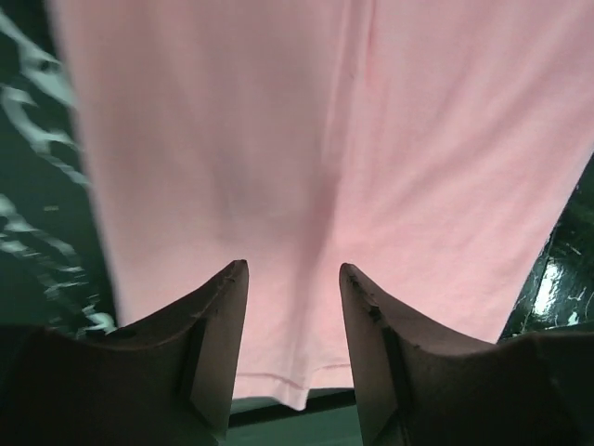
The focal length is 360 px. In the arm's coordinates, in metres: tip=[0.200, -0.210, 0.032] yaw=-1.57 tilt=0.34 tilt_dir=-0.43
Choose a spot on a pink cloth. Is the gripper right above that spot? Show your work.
Pink cloth: pixel (306, 139)
Spot straight below the gripper: (285, 234)
Offset right in the picture ≈ 0.009 m
Offset up in the picture ≈ 0.046 m
Picture right, in the arm's axes = (cos(yaw), sin(yaw)) = (cos(-1.57), sin(-1.57)) = (0.001, -1.000)
Picture up, in the arm's axes = (-sin(yaw), cos(yaw)) = (1.000, 0.001)
Move = offset right * picture right + offset up * picture up = 0.009 * (0.001, -1.000) + 0.046 * (1.000, 0.001) = (0.046, -0.009) m
New position = tip + move = (0.200, -0.210) + (0.046, -0.009) = (0.246, -0.219) m
Distance to move = sqrt(0.046^2 + (-0.009)^2) = 0.047 m
Lined up (within 0.02 m)? 0.047 >= 0.02, so no
